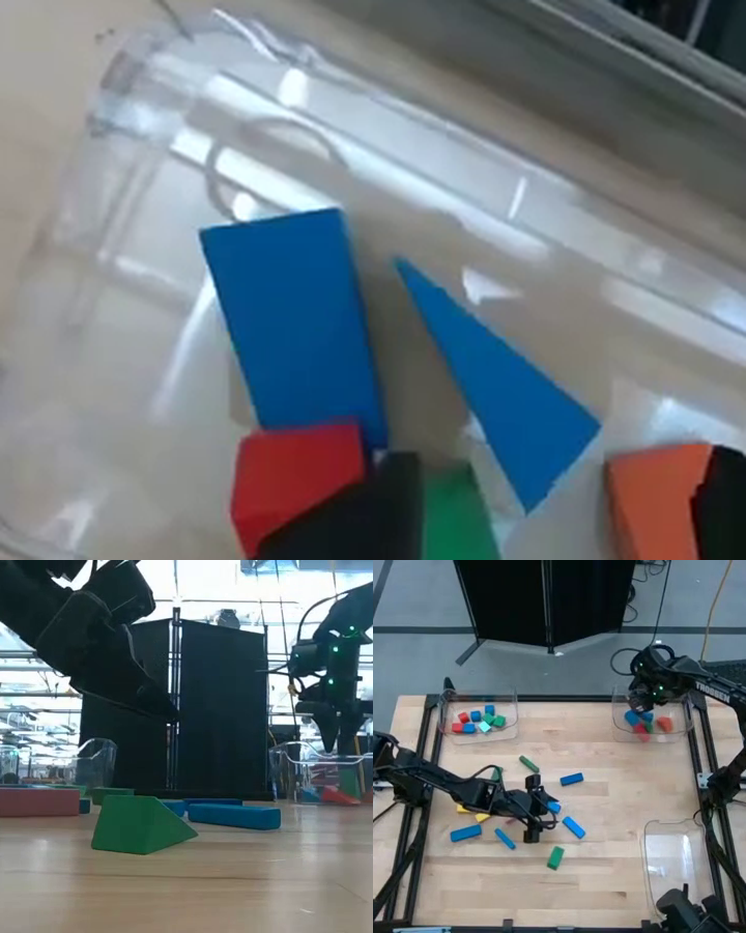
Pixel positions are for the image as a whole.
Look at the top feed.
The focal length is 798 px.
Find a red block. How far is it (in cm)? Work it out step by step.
Position in the image: (295, 487)
Opposite edges: (228, 511), (353, 422)
Span in pixels = √((353 − 228)² + (511 − 422)²) = 153 px
Physical span ≈ 3.4 cm
Distance from the camera = focal length × physical span / span in pixels = 798 × 3.4 / 153 = 17.7 cm
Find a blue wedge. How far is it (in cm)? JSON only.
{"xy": [499, 398], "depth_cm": 18.1}
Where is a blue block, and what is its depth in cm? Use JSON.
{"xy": [290, 313], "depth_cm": 17.9}
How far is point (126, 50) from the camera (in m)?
0.19
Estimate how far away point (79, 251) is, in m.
0.20
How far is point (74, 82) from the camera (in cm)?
19.1
